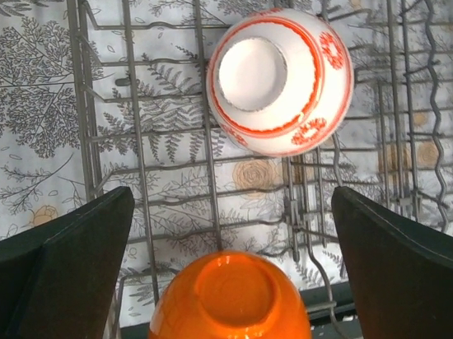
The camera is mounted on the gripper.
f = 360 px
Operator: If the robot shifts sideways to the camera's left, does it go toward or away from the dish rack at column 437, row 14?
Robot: away from
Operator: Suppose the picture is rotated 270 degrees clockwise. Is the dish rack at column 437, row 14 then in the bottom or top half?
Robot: top
